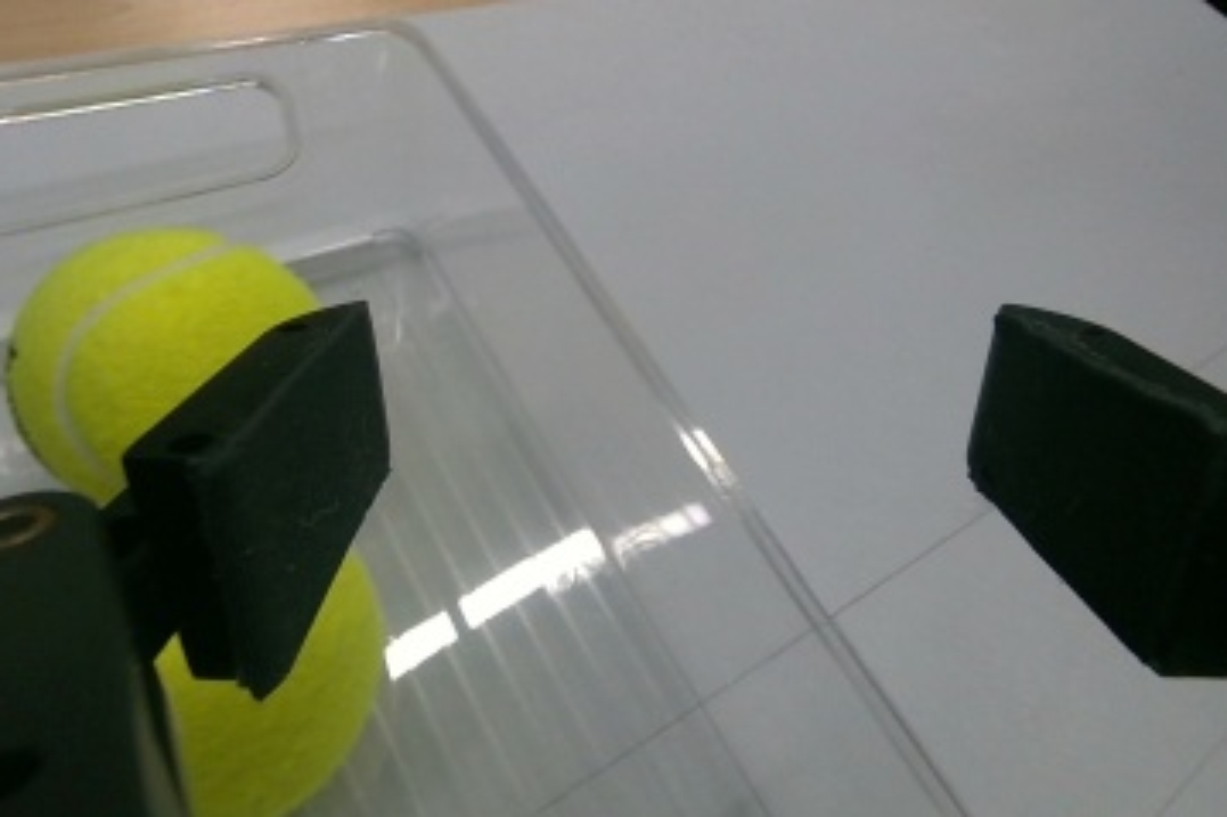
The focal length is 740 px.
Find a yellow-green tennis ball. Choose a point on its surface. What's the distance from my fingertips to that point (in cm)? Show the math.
Where the fingertips would meet: pixel (664, 378), depth ≈ 10.8 cm
Yellow-green tennis ball: pixel (162, 299), depth ≈ 14.7 cm
Ahead = object depth - fingertip depth = 14.7 - 10.8 = 3.9 cm
Right of the fingertips ≈ -9.9 cm
Down from the fingertips ≈ -1.8 cm
Total distance = √(ahead² + right² + down²) = √(3.9² + (-9.9)² + (-1.8)²) = 10.8 cm
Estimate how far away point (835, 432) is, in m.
0.252
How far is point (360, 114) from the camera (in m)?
0.217
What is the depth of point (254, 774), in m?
0.124
